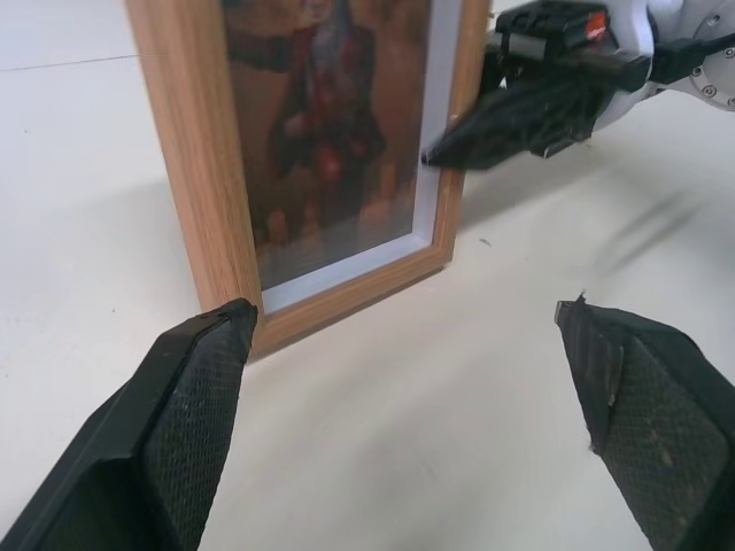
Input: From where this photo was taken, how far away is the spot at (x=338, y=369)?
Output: 178 mm.
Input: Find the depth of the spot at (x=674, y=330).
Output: 76 mm.
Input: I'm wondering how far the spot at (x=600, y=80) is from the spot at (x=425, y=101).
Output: 66 mm.
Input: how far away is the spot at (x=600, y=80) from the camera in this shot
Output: 170 mm.
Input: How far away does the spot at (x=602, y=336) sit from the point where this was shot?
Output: 83 mm.
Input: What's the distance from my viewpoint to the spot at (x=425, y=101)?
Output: 172 mm.
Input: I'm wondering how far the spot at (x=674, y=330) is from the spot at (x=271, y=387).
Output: 130 mm.
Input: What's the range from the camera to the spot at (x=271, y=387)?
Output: 167 mm.
